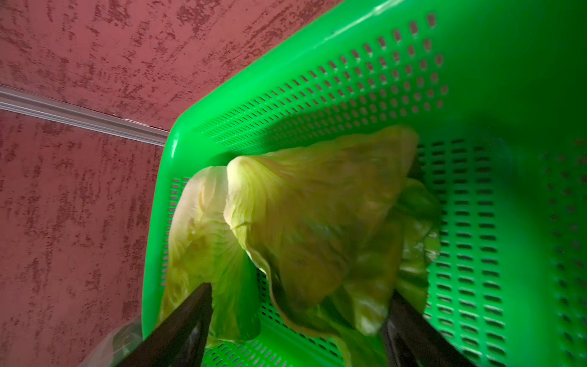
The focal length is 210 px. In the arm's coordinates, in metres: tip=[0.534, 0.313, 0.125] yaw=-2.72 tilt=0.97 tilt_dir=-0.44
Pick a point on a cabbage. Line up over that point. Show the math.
Cabbage: pixel (206, 254)
Where the gripper would land: (375, 268)
Offset right in the image ≈ -0.121 m
Offset up in the image ≈ 0.006 m
Image right, in the arm's axes = (cos(yaw), sin(yaw)) = (cos(-2.72), sin(-2.72)) = (-0.912, -0.409)
Image up, in the arm's axes = (-sin(yaw), cos(yaw)) = (0.409, -0.912)
Move = offset right · image right + offset up · image up = -0.121 · (-0.912, -0.409) + 0.006 · (0.409, -0.912) = (0.113, 0.044) m
Target = tip + move = (0.534, 0.313) + (0.113, 0.044) = (0.647, 0.357) m
Length of the move = √(0.113² + 0.044²) = 0.121 m
Lined up before the move (within 0.02 m)? 0.121 ≥ 0.02, so no
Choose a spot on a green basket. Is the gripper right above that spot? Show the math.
Green basket: pixel (469, 70)
Where the gripper would land: (375, 268)
Offset right in the image ≈ 0.074 m
Offset up in the image ≈ 0.106 m
Image right, in the arm's axes = (cos(yaw), sin(yaw)) = (cos(-2.72), sin(-2.72)) = (-0.912, -0.409)
Image up, in the arm's axes = (-sin(yaw), cos(yaw)) = (0.409, -0.912)
Move = offset right · image right + offset up · image up = 0.074 · (-0.912, -0.409) + 0.106 · (0.409, -0.912) = (-0.024, -0.127) m
Target = tip + move = (0.534, 0.313) + (-0.024, -0.127) = (0.510, 0.186) m
Length of the move = √((-0.024)² + (-0.127)²) = 0.129 m
Lined up (within 0.02 m)? 0.129 ≥ 0.02, so no
